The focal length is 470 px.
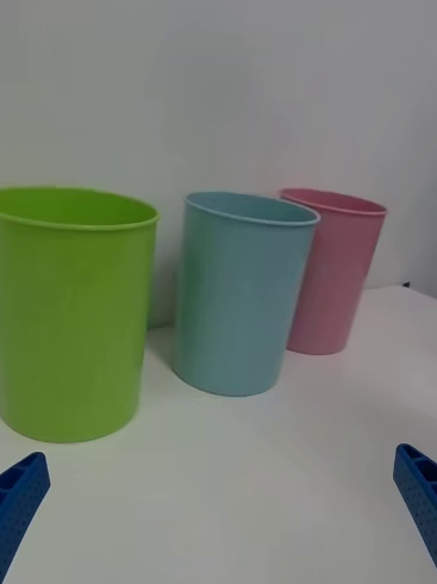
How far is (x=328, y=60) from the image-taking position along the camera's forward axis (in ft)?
2.293

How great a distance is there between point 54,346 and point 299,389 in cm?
31.1

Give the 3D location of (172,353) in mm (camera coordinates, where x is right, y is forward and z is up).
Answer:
(-60, 607, -80)

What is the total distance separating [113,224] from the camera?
19.97 inches

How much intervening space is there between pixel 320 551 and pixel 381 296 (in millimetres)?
678

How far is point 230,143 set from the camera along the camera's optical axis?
65.1 cm

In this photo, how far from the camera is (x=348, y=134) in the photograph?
77.9 cm

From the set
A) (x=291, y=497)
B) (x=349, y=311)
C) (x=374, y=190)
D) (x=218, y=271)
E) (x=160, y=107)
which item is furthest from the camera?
(x=374, y=190)

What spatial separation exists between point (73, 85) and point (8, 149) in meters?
0.095

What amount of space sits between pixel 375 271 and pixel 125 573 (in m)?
0.801

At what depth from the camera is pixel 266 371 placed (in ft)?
1.822

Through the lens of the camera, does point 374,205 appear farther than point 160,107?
Yes

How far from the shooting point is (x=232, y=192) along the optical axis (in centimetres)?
64.8

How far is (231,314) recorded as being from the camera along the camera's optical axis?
513 millimetres

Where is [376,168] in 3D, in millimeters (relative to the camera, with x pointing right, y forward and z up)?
(284, 853, 220)

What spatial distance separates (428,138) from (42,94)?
2.366 feet

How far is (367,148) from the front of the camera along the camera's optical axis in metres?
0.817

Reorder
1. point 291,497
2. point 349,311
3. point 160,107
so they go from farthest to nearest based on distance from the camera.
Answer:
point 349,311 → point 160,107 → point 291,497

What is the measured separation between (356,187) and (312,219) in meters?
0.347

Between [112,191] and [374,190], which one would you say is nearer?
[112,191]

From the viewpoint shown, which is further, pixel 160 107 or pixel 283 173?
pixel 283 173

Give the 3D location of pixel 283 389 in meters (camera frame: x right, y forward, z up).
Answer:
(0.082, 0.580, -0.122)

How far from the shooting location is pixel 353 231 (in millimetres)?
608
